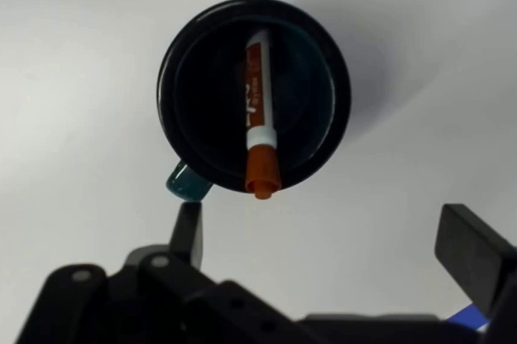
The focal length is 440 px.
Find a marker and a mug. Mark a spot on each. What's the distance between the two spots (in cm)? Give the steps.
Marker: at (262, 171), depth ≈ 23.0 cm
Mug: at (200, 78), depth ≈ 27.3 cm
Gap in the image plane ≈ 6.8 cm
Depth gap = 27.3 − 23.0 = 4.3 cm
Distance = √(gap in the image plane² + depth gap²) = √(6.8² + 4.3²) = 8.0 cm
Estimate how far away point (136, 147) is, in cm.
34.3
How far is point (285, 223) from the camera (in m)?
0.36
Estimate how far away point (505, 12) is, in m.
0.30
